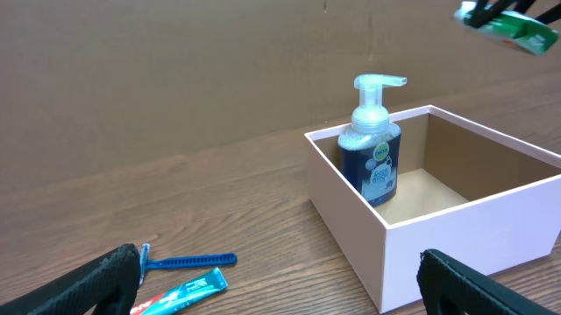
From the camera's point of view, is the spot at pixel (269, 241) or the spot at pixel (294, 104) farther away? The spot at pixel (294, 104)
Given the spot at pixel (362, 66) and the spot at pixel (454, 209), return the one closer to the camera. The spot at pixel (454, 209)
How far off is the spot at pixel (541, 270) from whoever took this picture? 26.3 centimeters
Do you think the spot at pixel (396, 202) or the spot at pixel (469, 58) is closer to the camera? The spot at pixel (396, 202)
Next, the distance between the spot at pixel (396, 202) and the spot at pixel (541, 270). 15.1 centimeters
